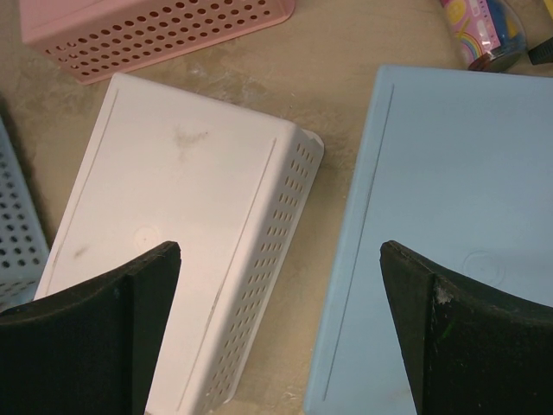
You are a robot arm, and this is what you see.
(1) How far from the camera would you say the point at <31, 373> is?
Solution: Close to 0.063 m.
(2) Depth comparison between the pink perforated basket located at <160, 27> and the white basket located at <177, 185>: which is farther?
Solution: I think the pink perforated basket.
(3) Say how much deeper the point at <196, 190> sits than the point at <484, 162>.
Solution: That's about 0.055 m.
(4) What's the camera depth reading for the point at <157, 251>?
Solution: 0.130 m from the camera.
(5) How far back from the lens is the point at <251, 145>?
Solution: The point at <251, 145> sits about 0.270 m away.
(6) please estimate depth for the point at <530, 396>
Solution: Around 0.064 m.
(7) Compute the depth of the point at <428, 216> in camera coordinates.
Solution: That's 0.232 m.
